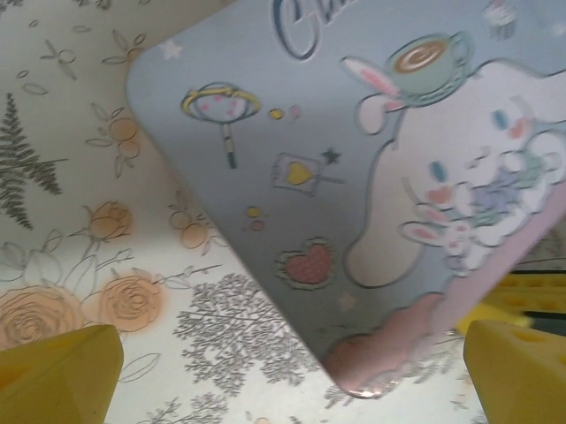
> Need the farther of the point at (126, 172) and the point at (475, 256) from the camera.
the point at (126, 172)
> How far is the point at (307, 208) from me, looking through this camera?
around 0.104 m
> What is the distance between the camera and the point at (430, 408)?
around 0.198 m
> Find the distance between the point at (95, 124) and the camera.
around 0.162 m
> Give the depth of the point at (57, 86) relative to the camera.
around 0.159 m
> How far is the point at (452, 310) from where the picture was taken?
around 0.122 m
